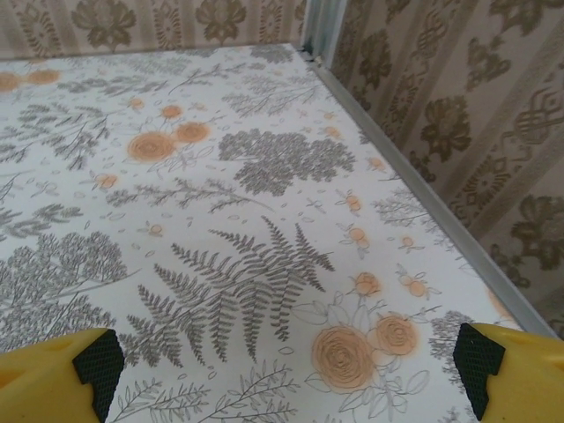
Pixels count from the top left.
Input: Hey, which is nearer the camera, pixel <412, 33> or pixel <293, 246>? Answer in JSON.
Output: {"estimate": "pixel <293, 246>"}
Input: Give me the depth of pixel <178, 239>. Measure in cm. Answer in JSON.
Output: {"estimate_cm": 25.5}
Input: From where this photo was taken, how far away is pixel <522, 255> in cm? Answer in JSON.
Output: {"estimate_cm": 30.7}
